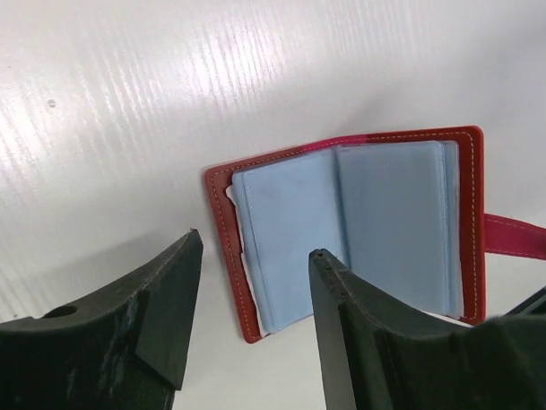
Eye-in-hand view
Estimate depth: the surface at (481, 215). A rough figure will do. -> 162 millimeters
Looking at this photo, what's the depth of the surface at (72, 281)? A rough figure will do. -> 161 millimeters
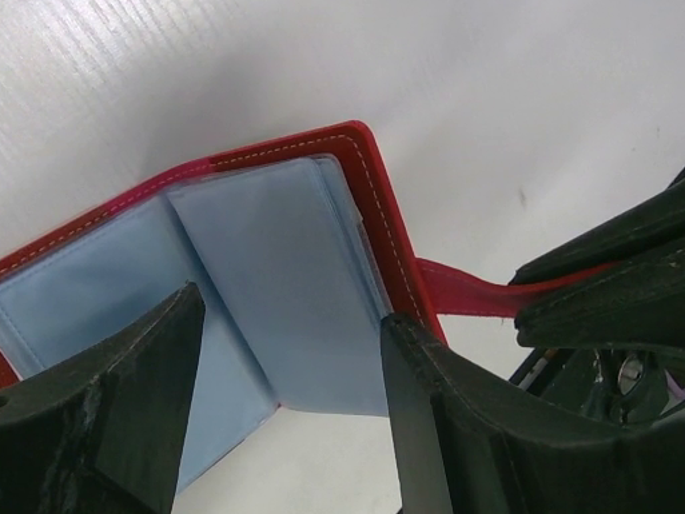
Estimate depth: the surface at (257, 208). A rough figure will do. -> 146 millimeters
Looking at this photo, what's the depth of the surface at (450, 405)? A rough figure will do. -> 82 millimeters
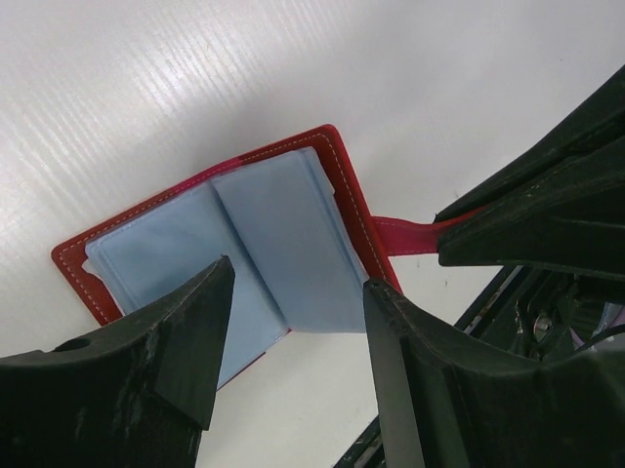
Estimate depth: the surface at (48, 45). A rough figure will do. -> 155 millimeters
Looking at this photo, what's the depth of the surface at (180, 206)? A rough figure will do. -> 179 millimeters
